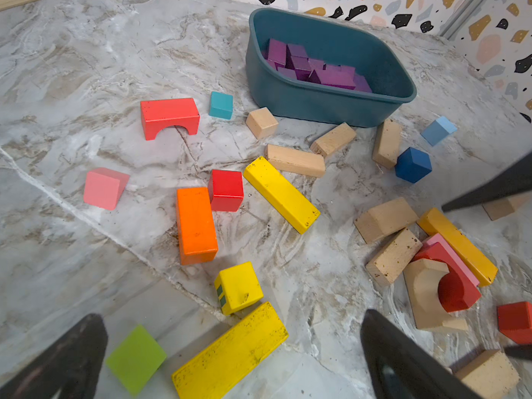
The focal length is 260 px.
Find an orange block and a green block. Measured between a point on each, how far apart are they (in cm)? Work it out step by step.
Orange block: pixel (196, 225), depth ≈ 21.3 cm
Green block: pixel (137, 357), depth ≈ 17.5 cm
Gap across the image ≈ 8.5 cm
Depth gap = 21.3 − 17.5 = 3.8 cm
Distance = √(gap across the image² + depth gap²) = √(8.5² + 3.8²) = 9.3 cm
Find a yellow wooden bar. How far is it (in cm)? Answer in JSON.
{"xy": [434, 222], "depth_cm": 30.9}
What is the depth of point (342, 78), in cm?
35.5
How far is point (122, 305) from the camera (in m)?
0.196
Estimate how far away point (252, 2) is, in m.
0.506
